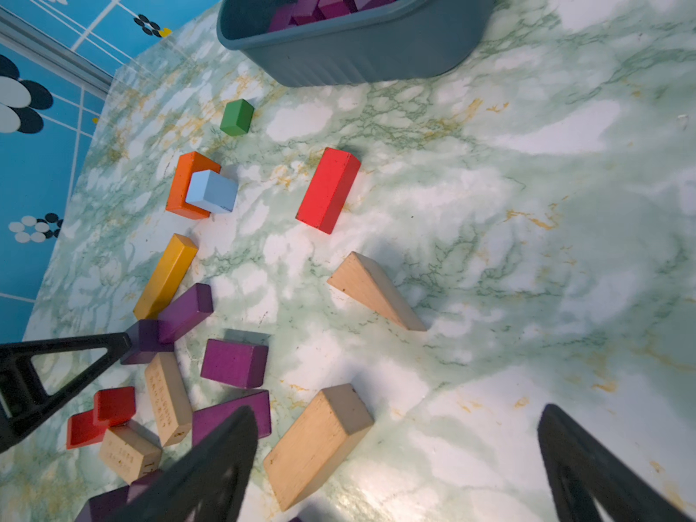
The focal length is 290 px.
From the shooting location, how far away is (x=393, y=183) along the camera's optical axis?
0.694 feet

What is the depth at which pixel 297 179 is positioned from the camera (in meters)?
0.269

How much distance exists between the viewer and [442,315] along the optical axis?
0.171 m

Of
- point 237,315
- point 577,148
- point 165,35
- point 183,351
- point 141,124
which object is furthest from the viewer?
point 165,35

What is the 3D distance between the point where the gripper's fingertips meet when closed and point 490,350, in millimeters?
86

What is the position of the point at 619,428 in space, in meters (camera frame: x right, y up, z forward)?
(0.121, -0.070, 0.116)

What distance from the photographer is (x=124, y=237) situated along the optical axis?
0.437 meters

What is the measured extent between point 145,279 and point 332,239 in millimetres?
269

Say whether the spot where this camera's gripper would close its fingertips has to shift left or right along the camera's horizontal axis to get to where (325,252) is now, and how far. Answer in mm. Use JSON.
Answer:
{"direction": "left", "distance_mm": 30}

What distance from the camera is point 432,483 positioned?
0.154m

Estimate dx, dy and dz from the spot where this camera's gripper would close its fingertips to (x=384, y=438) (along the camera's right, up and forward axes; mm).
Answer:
(8, -49, 79)

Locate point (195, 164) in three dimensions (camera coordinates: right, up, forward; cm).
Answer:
(-15.3, 9.3, 32.2)

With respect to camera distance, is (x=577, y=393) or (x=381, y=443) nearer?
(x=577, y=393)

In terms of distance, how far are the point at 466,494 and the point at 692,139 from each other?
203mm

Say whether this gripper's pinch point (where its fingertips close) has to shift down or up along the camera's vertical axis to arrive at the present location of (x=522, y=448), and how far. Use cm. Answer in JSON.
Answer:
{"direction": "down", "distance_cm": 3.8}

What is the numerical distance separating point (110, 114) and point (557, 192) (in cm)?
74.1

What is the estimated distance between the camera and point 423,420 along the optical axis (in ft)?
0.537

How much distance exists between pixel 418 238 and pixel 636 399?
13.3 cm

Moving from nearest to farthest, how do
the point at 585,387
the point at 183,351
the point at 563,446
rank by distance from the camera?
1. the point at 563,446
2. the point at 585,387
3. the point at 183,351

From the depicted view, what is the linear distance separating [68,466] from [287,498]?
0.351m

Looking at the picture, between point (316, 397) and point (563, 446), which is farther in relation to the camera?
point (316, 397)

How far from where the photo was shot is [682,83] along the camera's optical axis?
0.127 m

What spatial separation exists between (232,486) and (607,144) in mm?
216

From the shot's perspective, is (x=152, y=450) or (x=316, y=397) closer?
(x=316, y=397)

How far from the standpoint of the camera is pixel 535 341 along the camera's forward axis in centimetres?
14.1

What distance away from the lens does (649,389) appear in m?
0.113

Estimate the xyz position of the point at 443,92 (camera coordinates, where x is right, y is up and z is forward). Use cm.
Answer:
(7.2, 11.7, 20.5)
